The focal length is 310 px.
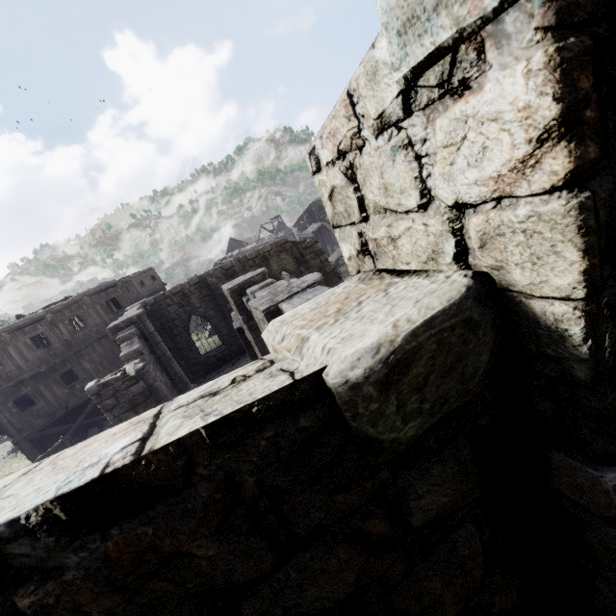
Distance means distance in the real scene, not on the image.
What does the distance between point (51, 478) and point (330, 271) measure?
887 inches

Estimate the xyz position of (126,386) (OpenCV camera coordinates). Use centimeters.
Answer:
(-561, 242, 952)

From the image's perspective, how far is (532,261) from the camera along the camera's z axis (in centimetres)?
96

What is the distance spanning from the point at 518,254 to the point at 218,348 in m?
21.2

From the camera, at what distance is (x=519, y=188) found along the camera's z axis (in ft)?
2.91

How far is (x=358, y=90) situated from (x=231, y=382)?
1.25 meters

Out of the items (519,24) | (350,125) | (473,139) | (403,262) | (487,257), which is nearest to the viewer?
(519,24)

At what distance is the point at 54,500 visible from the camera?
0.75 metres

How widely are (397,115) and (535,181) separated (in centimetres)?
53

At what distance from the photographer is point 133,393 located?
9594 mm

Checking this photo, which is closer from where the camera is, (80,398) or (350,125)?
(350,125)

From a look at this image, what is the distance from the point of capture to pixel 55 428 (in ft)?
61.8

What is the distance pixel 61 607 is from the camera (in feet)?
2.61

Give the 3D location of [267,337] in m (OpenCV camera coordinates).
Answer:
(-0.20, 0.14, 1.50)

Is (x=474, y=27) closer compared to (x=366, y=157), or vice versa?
(x=474, y=27)

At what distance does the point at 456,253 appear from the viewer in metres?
1.20

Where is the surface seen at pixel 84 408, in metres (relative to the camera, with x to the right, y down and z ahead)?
(-15.66, 7.04, 21.55)

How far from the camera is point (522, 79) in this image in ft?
2.49

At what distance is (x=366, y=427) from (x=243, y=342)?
45.1ft

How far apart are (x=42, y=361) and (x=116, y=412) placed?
45.0ft

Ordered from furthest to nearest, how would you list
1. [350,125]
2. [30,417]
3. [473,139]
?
1. [30,417]
2. [350,125]
3. [473,139]

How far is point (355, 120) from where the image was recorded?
130cm

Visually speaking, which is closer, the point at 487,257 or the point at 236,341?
the point at 487,257
